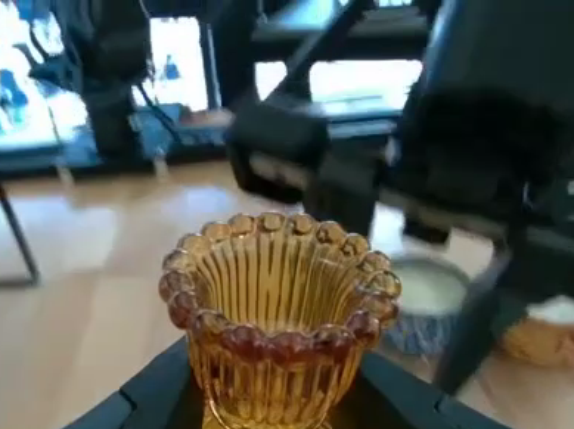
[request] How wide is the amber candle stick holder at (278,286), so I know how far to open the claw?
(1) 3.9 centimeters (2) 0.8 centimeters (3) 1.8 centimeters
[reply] 1
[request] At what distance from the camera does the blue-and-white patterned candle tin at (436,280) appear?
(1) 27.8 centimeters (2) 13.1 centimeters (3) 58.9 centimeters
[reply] 1
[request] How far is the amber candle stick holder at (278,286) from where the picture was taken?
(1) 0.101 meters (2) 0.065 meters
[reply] 1
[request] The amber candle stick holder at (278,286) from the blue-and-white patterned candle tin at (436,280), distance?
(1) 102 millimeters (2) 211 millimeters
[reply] 2
